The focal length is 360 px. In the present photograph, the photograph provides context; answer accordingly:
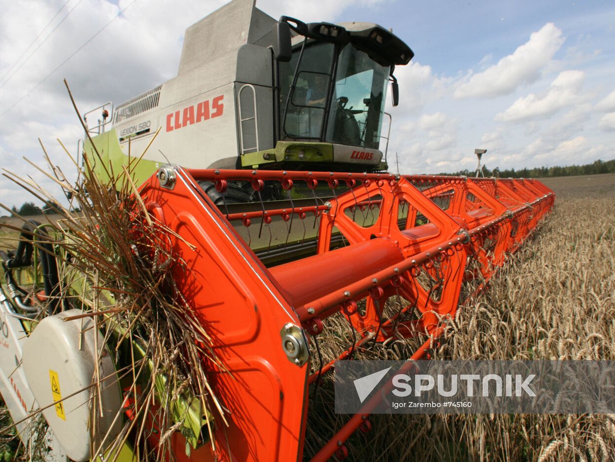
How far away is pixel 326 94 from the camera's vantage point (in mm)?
4350

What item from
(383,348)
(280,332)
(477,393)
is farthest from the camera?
(383,348)

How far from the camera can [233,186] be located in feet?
12.3

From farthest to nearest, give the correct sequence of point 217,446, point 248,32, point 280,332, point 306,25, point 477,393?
1. point 248,32
2. point 306,25
3. point 477,393
4. point 217,446
5. point 280,332

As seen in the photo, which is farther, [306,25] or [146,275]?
[306,25]

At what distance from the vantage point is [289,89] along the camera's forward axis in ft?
14.0

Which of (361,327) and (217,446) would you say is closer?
(217,446)

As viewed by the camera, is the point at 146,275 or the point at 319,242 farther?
the point at 319,242

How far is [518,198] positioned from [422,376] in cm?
457

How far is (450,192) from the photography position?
4636mm

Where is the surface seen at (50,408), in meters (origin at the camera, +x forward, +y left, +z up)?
(1.23, 0.88, -0.61)

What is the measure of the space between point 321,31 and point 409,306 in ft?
10.5

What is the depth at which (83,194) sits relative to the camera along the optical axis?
1.14 meters

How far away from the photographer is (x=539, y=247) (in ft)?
13.3

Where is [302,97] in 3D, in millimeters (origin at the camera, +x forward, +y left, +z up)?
(4352, 63, 1617)

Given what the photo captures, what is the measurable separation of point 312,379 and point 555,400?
39.5 inches

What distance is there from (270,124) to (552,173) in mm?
45993

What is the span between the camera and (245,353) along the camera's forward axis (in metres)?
0.96

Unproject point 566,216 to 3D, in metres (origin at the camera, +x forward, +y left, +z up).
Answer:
(6.95, -5.05, 0.28)

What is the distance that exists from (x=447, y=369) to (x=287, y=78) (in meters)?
3.78

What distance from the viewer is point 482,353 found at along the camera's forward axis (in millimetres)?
1809

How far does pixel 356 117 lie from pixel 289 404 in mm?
4525

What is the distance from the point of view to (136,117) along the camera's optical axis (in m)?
5.70
